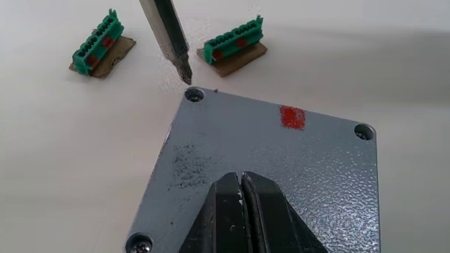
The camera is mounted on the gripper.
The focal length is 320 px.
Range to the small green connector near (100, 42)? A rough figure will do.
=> ~8 inches
